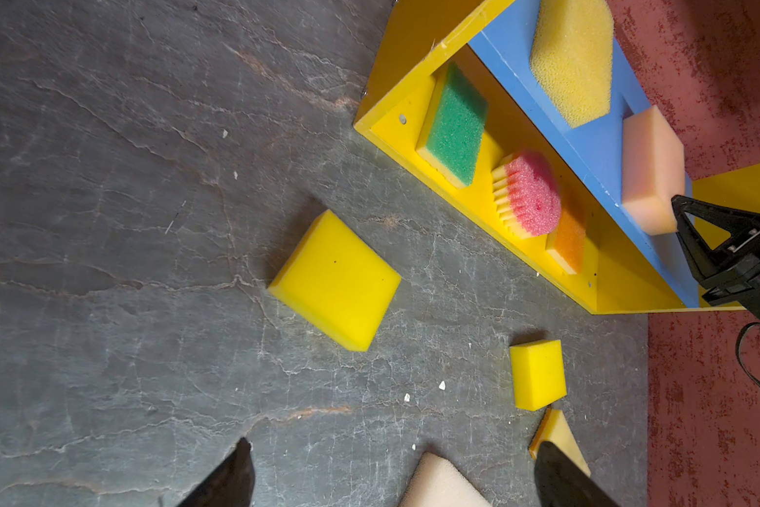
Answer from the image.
If you walked around to the far side and faced the camera, would the green-topped sponge located at (452, 132) be on your right or left relative to the yellow sponge located at (334, 281)?
left

If a spotlight sweeping sideways lit the yellow sponge located at (334, 281) first and then the green-topped sponge located at (452, 132), which way was it moving, left or right?
right

